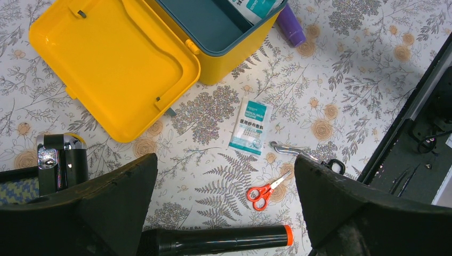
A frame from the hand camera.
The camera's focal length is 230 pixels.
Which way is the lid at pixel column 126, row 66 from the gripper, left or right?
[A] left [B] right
[A] left
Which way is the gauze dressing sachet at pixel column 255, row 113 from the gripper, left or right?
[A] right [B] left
[A] right
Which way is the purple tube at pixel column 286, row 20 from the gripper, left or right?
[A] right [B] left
[A] right
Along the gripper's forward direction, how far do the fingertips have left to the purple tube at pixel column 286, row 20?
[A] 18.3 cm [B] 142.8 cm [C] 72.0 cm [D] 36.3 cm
[D] 36.3 cm
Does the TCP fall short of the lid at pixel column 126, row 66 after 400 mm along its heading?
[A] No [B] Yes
[A] No
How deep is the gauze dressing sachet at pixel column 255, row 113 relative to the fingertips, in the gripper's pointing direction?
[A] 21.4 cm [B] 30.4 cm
[A] 21.4 cm
